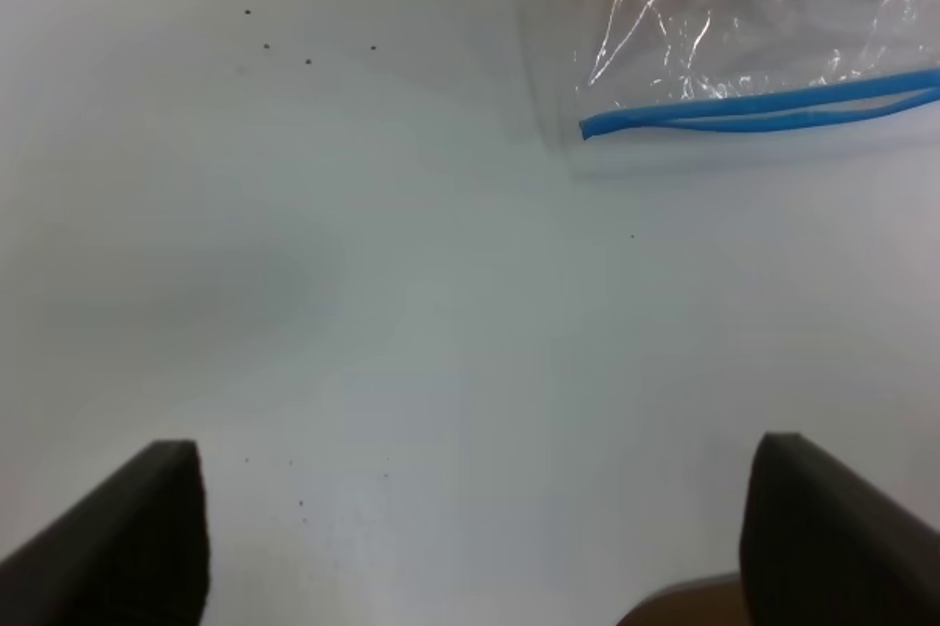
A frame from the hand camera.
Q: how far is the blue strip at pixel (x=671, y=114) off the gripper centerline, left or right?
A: 103 mm right
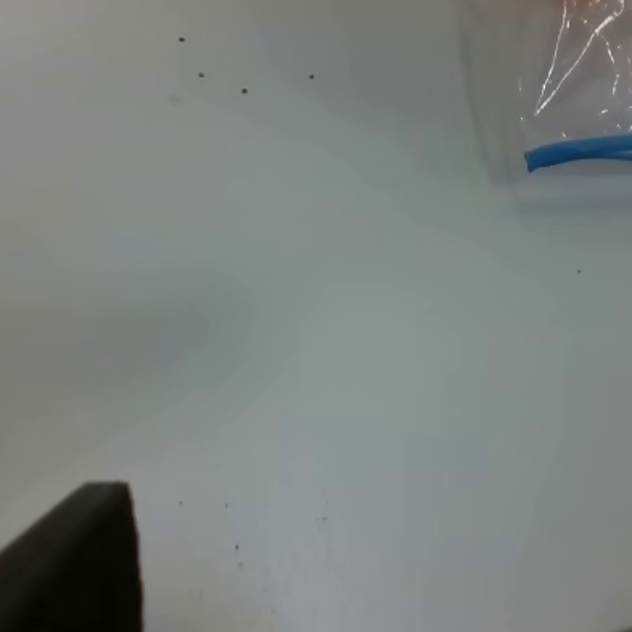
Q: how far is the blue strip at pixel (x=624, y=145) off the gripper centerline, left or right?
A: 105 mm right
